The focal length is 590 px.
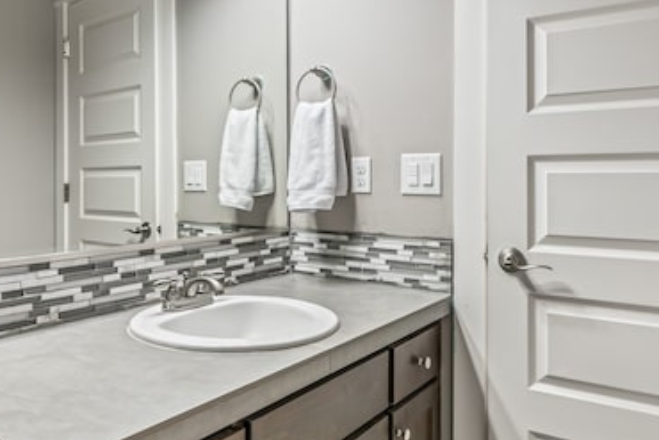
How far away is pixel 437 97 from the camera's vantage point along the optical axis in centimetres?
174

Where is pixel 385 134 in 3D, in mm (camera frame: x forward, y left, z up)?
(1841, -168, 268)

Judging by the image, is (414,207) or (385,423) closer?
(385,423)

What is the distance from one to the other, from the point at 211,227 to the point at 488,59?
93 centimetres

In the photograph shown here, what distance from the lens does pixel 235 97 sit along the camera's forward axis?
1864 millimetres

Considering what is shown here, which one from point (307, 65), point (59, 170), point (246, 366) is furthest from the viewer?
point (307, 65)

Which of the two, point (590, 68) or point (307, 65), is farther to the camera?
point (307, 65)

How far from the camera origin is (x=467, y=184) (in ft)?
5.55

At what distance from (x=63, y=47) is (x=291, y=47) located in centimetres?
87

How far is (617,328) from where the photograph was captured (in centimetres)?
153

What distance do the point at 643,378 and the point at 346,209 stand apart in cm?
89

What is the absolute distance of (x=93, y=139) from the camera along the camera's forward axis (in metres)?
1.41

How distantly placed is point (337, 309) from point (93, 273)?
0.62m

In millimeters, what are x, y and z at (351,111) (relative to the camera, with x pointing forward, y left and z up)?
(1889, -67, 351)

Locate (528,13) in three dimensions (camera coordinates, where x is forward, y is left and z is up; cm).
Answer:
(155, -51, 54)

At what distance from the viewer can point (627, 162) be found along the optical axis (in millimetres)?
1478

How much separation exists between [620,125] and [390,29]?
27.3 inches

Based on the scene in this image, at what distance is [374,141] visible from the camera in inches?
73.3

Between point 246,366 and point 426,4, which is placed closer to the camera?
point 246,366

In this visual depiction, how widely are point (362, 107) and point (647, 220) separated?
0.82 meters

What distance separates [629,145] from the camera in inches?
57.5

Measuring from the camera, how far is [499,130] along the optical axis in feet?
5.30

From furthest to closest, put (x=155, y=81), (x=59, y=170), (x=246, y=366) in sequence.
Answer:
(x=155, y=81), (x=59, y=170), (x=246, y=366)
